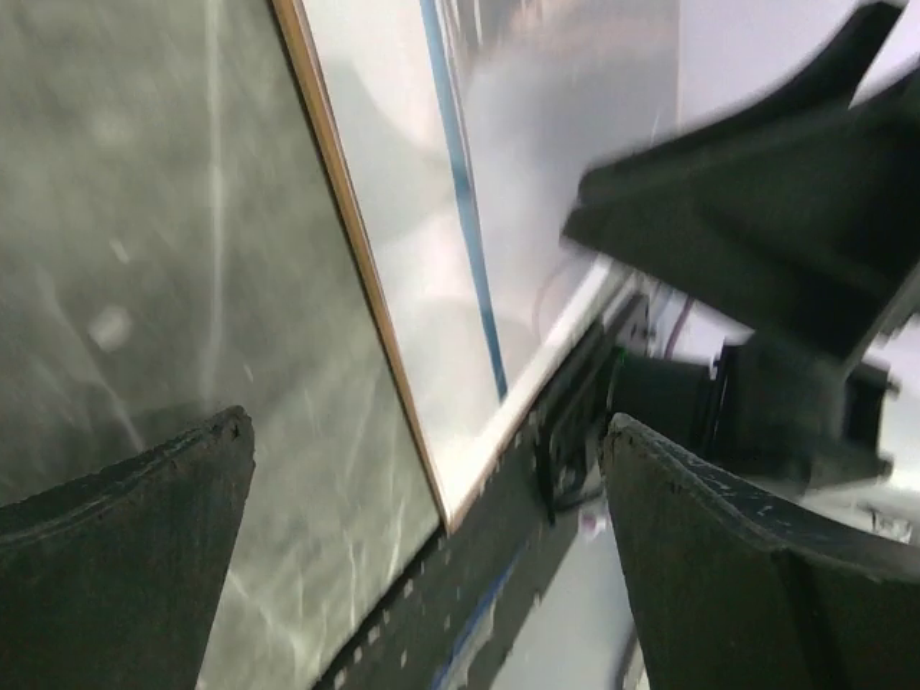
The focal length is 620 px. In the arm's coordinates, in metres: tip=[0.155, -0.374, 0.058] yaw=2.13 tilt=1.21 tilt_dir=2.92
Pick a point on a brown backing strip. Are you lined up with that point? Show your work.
Brown backing strip: at (354, 223)
Going straight down, the gripper lands at: (289, 399)
Error right in the image ~ 0.025 m
Error up in the image ~ 0.048 m
Image right, in the arm's axes = (cos(yaw), sin(yaw)) = (cos(2.13), sin(2.13)) = (-0.531, 0.848)
Image up, in the arm's axes = (-sin(yaw), cos(yaw)) = (-0.848, -0.531)
Move = error right * image right + error up * image up = 0.025 * (-0.531, 0.848) + 0.048 * (-0.848, -0.531) = (-0.054, -0.004) m
Target = tip + move = (0.155, -0.374) + (-0.054, -0.004) = (0.101, -0.378) m
Distance to move = sqrt((-0.054)**2 + (-0.004)**2) = 0.054 m
Lined up (within 0.02 m)? 0.054 >= 0.02, so no
